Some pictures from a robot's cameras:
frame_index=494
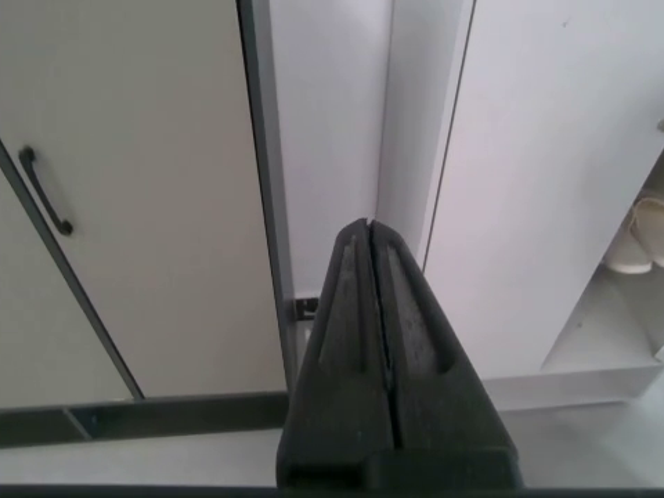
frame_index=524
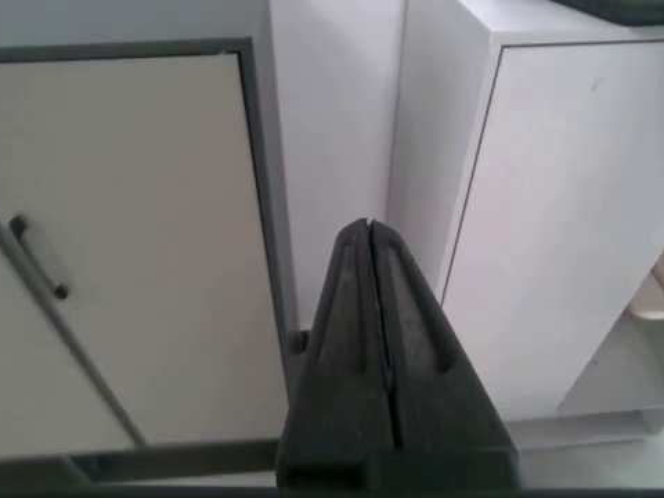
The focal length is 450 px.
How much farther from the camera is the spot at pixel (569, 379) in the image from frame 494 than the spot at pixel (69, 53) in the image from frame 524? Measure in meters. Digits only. 0.487
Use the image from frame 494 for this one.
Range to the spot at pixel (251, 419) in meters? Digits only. 0.790
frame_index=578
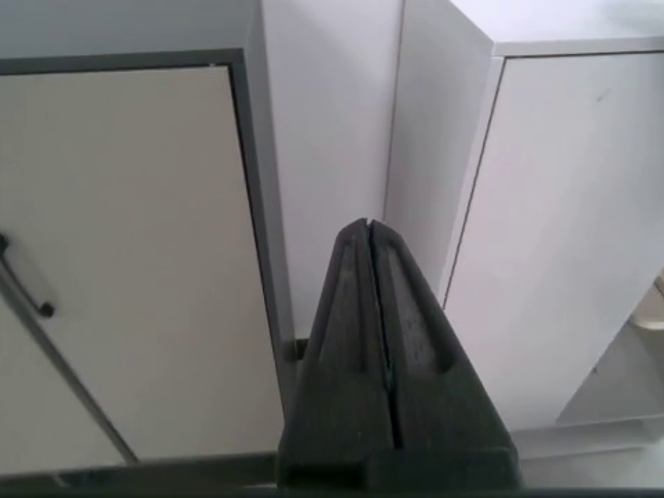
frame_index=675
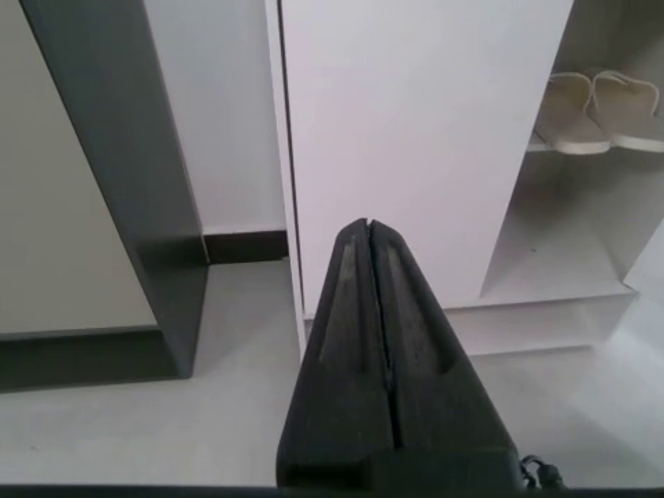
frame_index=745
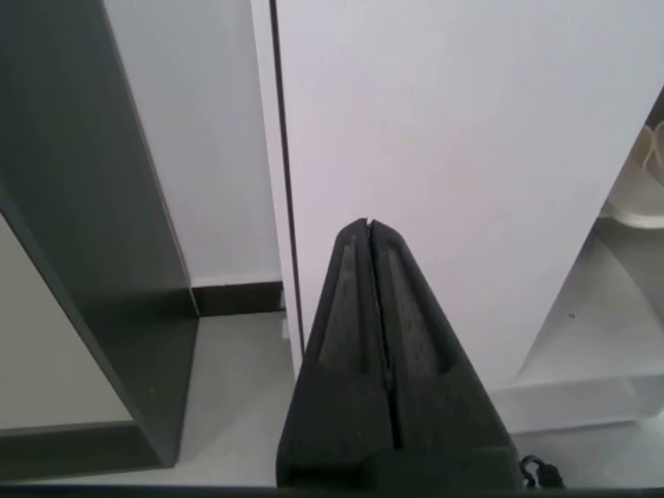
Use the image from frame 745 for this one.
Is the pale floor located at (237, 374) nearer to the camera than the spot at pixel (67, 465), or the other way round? spot at pixel (67, 465)
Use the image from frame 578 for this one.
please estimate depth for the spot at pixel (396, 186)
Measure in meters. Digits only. 0.622
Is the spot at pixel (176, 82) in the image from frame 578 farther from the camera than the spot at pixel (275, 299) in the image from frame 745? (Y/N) N
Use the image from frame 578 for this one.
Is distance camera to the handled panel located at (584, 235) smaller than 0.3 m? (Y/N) N
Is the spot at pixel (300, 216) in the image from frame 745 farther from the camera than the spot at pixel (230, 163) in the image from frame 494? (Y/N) N
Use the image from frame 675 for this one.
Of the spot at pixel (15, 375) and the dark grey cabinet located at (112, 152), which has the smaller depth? dark grey cabinet located at (112, 152)
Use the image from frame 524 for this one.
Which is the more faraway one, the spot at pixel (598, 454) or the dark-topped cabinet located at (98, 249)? spot at pixel (598, 454)
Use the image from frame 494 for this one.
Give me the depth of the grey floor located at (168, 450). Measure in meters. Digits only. 0.780
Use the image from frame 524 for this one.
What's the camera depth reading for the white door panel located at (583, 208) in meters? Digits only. 0.428
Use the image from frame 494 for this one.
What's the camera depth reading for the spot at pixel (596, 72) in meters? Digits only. 0.407
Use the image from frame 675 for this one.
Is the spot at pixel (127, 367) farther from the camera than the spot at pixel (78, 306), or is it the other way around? spot at pixel (127, 367)
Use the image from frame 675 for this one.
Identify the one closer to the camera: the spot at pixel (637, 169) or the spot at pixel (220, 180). spot at pixel (637, 169)
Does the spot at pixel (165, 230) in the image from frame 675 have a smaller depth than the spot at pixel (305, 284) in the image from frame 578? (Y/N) Y
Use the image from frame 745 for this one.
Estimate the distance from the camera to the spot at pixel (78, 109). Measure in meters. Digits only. 0.379
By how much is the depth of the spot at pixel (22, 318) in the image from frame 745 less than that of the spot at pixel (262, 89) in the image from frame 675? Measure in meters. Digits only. 0.287
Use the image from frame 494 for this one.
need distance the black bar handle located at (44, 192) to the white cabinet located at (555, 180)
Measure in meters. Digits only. 0.526
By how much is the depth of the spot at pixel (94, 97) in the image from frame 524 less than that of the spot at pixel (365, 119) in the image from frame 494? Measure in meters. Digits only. 0.378
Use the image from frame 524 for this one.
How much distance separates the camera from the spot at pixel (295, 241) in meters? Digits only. 0.773
